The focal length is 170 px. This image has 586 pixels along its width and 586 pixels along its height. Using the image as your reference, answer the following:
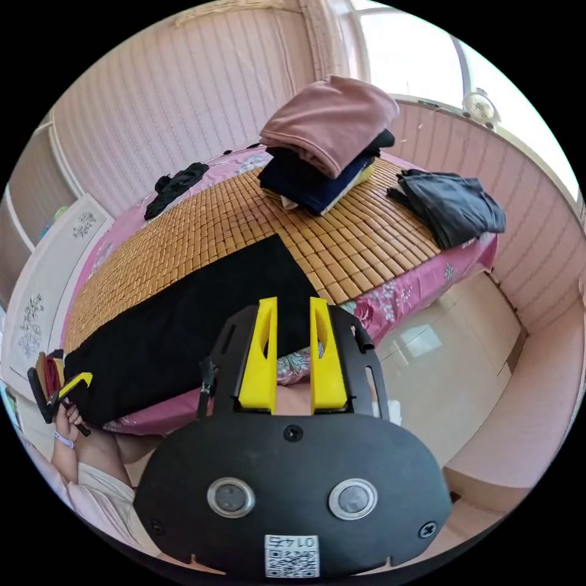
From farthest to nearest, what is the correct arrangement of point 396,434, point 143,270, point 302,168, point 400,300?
point 143,270 → point 302,168 → point 400,300 → point 396,434

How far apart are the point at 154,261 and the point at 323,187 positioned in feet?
2.05

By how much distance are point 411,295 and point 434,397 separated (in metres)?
0.74

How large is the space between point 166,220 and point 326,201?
0.81 m

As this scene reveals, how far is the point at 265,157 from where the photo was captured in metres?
0.89

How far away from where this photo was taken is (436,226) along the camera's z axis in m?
0.31

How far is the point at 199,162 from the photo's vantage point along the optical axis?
107.4 centimetres

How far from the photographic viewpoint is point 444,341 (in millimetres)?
720

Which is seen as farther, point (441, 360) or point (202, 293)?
point (441, 360)

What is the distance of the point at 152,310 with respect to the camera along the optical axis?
35.2 cm

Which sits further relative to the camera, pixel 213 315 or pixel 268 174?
pixel 268 174

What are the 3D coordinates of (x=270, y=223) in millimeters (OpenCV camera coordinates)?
(-67, -213, 449)

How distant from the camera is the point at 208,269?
1.248 ft

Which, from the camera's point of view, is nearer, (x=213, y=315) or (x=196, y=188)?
(x=213, y=315)

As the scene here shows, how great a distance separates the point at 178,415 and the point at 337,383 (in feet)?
1.31

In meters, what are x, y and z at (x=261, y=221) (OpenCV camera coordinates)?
(-0.097, -0.228, 0.464)

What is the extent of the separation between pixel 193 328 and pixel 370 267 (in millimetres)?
377

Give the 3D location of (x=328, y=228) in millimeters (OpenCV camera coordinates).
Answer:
(84, -176, 400)

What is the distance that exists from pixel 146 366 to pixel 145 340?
66 millimetres

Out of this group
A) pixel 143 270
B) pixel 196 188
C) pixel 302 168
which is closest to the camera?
pixel 302 168

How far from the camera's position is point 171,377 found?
26.6cm

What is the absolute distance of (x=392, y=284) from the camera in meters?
0.30

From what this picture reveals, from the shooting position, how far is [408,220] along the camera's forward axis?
377 mm
